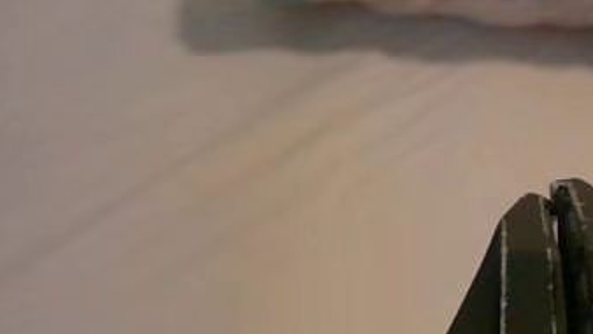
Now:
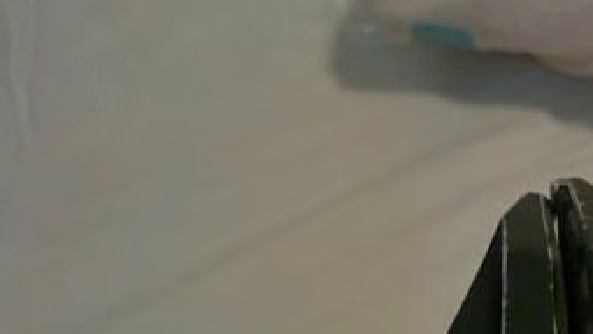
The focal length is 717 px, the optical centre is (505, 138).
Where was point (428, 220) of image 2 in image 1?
[287, 151]
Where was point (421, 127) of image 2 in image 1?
[271, 76]
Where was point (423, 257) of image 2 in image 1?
[286, 182]
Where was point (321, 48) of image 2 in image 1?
[169, 19]
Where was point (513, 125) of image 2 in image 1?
[352, 65]
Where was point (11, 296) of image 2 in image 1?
out of view
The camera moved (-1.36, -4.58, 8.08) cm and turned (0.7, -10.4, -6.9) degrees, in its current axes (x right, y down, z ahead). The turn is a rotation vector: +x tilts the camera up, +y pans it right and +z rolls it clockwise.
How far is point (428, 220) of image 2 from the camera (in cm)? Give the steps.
Match in image 1: (287, 151)
Lens distortion: small
With the camera's turn undone = (287, 151) rotated by (-0.7, 10.4, 6.9) degrees = (422, 141)
Parallax in y = 141 − 220 = -79 px
Pixels from centre = 141 − 138 = 3 px
Depth = (focal length × move down − pixels from centre × move ahead) ÷ parallax = (717 × (-4.58) − 3 × 8.08) ÷ (-79) = (-3283.86 − 24.24) ÷ (-79) = -3308.1 ÷ (-79) = 41.9 cm
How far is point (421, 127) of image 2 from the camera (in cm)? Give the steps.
Match in image 1: (271, 76)
Lens distortion: small
With the camera's turn undone = (271, 76) rotated by (-0.7, 10.4, 6.9) degrees = (416, 68)
Parallax in y = 68 − 127 = -59 px
Pixels from centre = 68 − 138 = -70 px
Depth = (focal length × move down − pixels from centre × move ahead) ÷ parallax = (717 × (-4.58) − (-70) × 8.08) ÷ (-59) = (-3283.86 − (-565.6)) ÷ (-59) = -2718.26 ÷ (-59) = 46.1 cm
